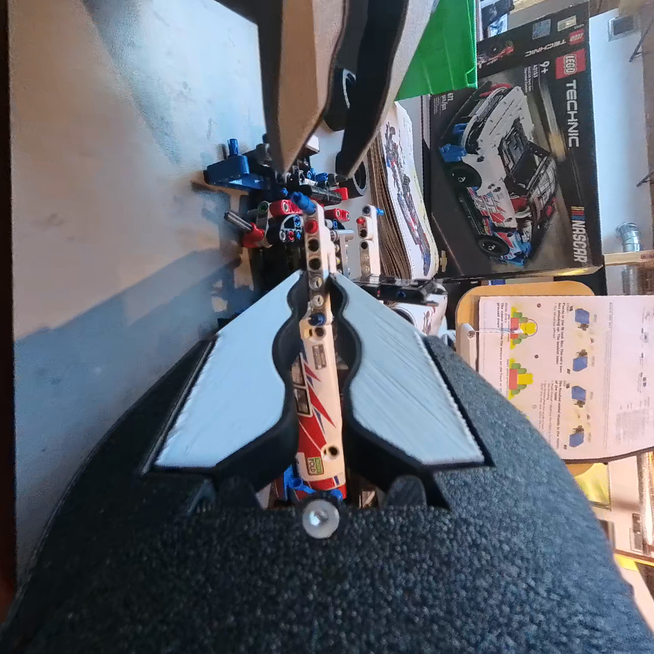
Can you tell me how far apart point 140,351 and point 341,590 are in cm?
11.5

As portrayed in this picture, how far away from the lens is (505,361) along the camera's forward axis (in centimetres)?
56.3

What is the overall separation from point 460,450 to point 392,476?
15 millimetres

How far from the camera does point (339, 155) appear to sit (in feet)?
0.461

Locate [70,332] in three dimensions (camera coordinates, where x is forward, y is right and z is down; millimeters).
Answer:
(108, -85, 2)

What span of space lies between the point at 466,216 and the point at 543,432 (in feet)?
1.335

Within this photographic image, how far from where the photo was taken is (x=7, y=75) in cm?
9.1

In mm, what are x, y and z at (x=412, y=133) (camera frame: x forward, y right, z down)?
(491, 132, -300)

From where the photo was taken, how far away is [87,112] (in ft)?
0.361

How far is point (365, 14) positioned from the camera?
118 mm

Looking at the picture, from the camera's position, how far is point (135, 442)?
0.223 ft

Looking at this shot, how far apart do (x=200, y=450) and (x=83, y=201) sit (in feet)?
0.326

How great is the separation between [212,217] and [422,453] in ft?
0.472

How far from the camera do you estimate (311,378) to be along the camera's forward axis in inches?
6.39

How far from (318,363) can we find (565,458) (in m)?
0.630

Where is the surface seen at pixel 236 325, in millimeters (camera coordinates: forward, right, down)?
(101, -28, -1)

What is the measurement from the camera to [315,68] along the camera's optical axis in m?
0.092

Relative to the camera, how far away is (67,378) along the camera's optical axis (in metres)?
0.107
